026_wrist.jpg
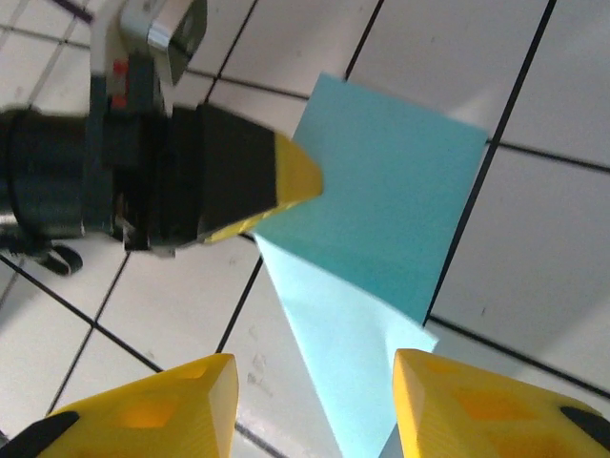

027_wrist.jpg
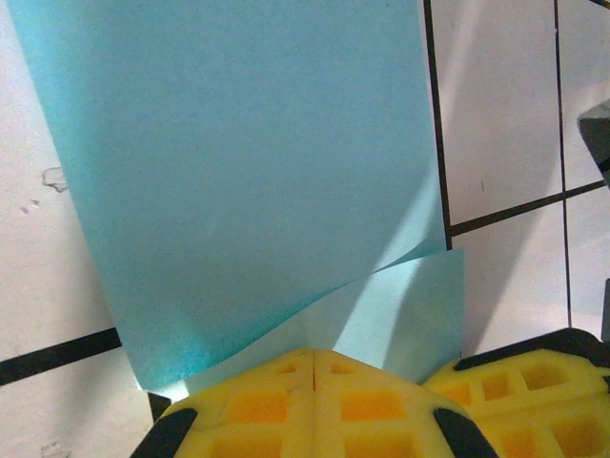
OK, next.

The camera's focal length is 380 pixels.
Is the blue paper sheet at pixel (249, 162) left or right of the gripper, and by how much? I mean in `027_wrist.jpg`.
left by 0.5 inches
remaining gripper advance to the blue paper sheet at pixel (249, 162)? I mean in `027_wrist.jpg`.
0.6 inches
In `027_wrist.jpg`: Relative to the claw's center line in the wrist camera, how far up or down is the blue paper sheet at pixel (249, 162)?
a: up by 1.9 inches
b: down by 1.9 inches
a
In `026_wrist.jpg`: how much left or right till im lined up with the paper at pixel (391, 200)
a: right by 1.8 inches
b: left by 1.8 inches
a
